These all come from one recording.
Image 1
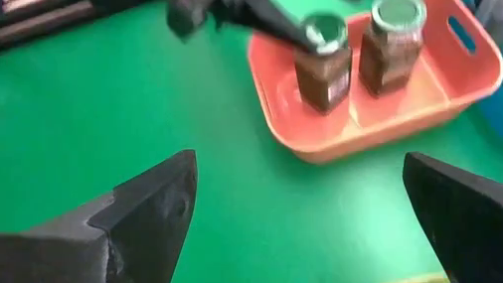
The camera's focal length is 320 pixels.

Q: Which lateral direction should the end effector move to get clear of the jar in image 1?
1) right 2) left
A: 2
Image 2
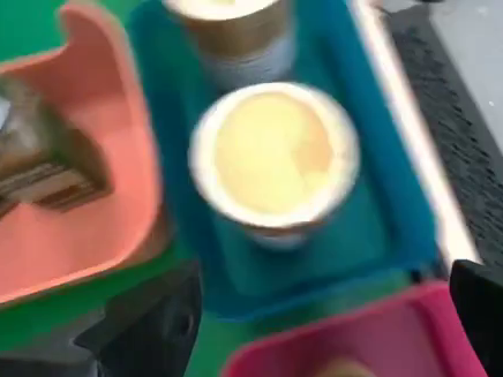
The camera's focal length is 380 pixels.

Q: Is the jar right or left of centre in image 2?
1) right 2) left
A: 2
